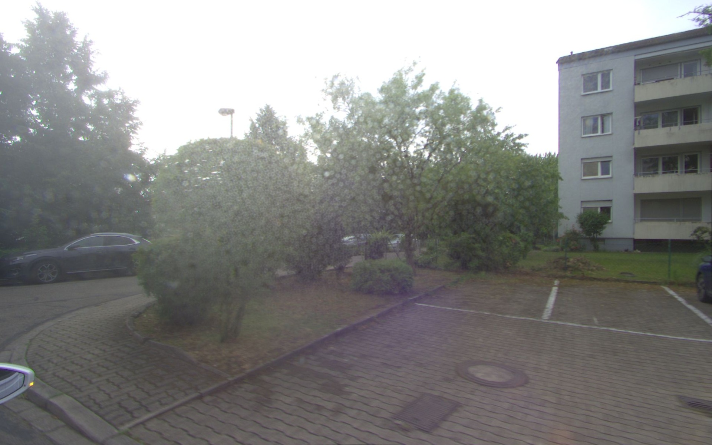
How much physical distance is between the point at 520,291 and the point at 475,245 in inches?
118

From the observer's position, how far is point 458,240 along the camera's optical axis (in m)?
12.0

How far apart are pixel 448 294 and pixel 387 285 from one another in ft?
5.61

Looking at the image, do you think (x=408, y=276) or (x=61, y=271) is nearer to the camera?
(x=408, y=276)

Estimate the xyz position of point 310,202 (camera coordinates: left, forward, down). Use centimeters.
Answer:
(56, 442, -31)

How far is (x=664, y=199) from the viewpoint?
23.2 metres

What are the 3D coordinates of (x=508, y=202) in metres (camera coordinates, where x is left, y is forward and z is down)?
(-7.36, 17.59, -1.24)

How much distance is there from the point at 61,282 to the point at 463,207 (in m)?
12.7

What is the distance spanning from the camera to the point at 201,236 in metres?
3.86

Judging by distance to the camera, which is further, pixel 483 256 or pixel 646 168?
pixel 646 168

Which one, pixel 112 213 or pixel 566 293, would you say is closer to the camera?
pixel 566 293

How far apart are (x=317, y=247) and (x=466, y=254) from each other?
18.2 feet

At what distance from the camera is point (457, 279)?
34.9 ft

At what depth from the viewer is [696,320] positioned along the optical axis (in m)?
6.56

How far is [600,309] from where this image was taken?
7507mm

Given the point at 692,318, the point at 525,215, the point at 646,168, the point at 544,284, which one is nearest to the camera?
the point at 692,318

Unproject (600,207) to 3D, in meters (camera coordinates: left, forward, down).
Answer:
(-16.24, 24.19, -1.39)

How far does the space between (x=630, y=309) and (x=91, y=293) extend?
12.3m

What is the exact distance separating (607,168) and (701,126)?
687 cm

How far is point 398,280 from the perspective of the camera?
27.2 feet

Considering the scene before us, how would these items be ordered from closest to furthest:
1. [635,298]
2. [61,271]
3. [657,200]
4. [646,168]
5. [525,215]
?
[635,298] → [61,271] → [525,215] → [657,200] → [646,168]

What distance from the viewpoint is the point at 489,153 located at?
10.1 metres

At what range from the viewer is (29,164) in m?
14.7
